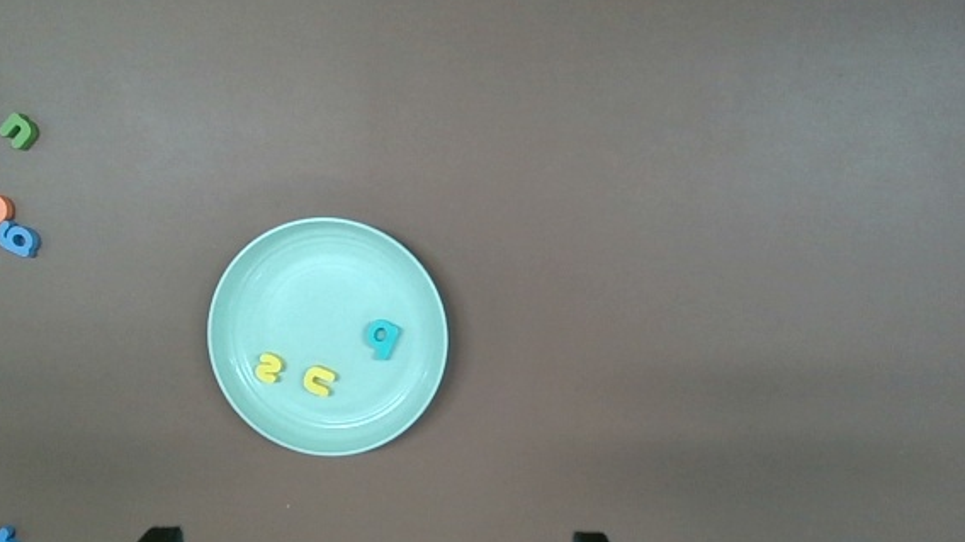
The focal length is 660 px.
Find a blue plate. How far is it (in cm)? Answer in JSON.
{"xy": [318, 294], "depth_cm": 55.4}
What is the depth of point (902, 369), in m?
0.54
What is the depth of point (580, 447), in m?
0.56
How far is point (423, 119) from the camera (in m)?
0.54
